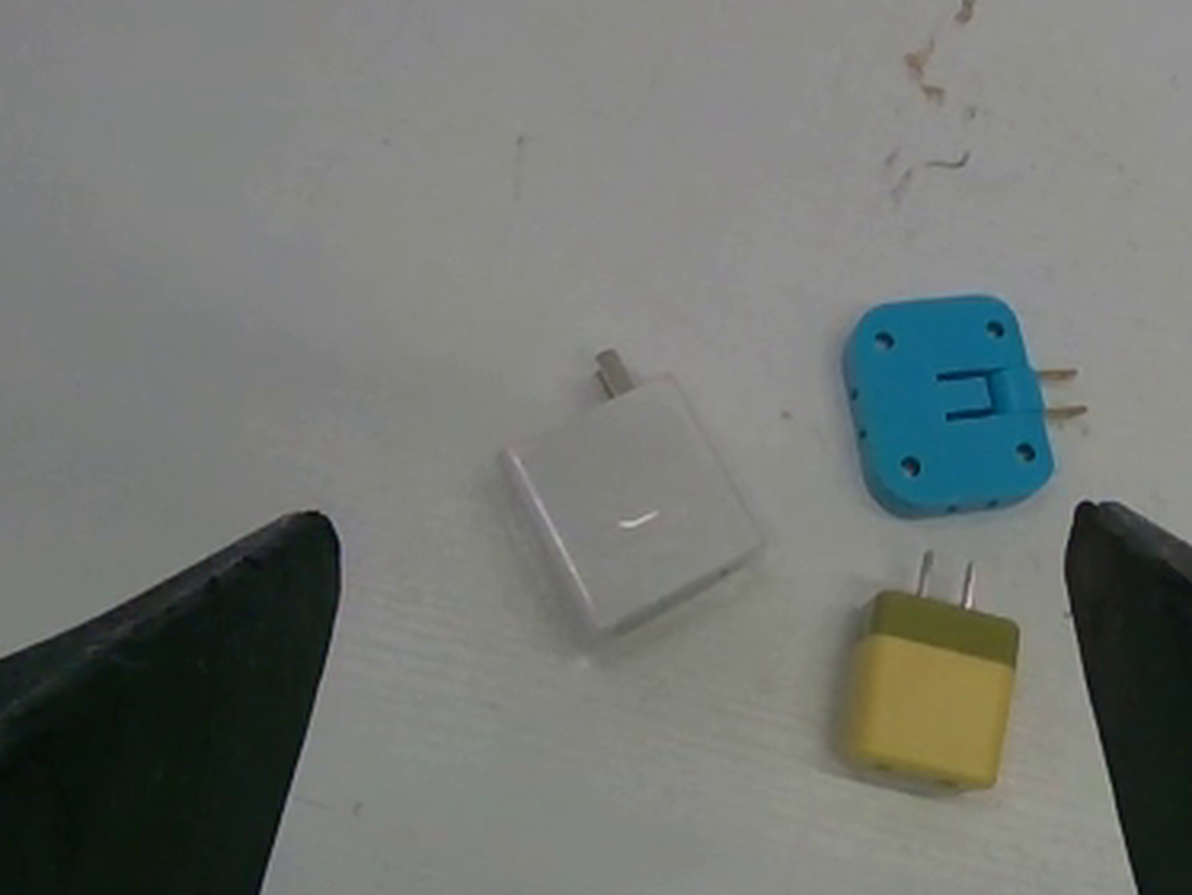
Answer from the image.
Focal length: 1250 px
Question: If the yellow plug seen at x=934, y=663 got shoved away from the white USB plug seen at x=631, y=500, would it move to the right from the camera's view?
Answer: yes

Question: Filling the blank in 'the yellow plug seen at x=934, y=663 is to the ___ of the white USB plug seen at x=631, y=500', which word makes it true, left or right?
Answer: right

